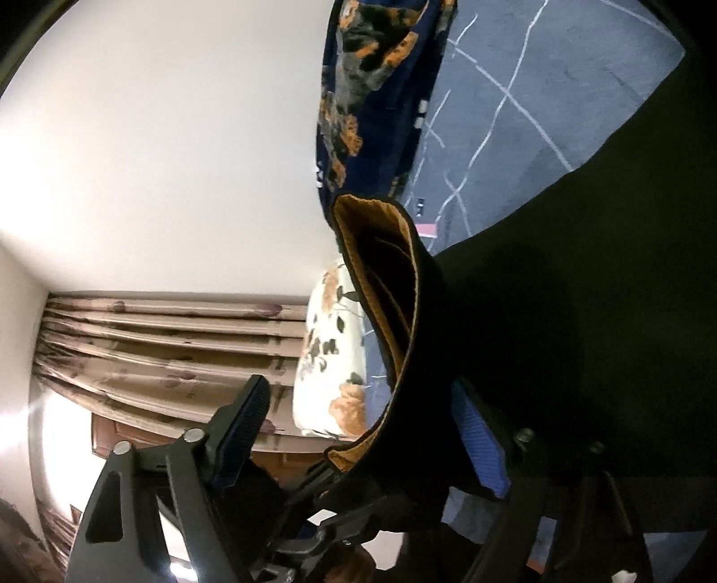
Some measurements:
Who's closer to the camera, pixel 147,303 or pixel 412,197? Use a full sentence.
In the depth comparison of pixel 147,303 and pixel 412,197, the closer one is pixel 412,197.
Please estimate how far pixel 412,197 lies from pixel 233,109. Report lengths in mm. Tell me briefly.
The real-world distance between pixel 412,197 and pixel 233,109 is approximately 455mm.
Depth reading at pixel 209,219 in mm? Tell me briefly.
Pixel 209,219 sits 792mm from the camera.
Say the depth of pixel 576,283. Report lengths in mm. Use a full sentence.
The distance between the camera and pixel 576,283 comes out to 107mm.
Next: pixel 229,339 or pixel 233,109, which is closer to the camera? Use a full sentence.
Of pixel 229,339 and pixel 233,109, the one in front from the camera's view is pixel 233,109.
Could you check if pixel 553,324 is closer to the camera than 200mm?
yes
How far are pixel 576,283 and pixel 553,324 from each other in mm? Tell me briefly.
The real-world distance between pixel 576,283 and pixel 553,324 is approximately 26mm.
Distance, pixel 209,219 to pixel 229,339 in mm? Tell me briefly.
Between pixel 209,219 and pixel 229,339, the distance is 588mm.
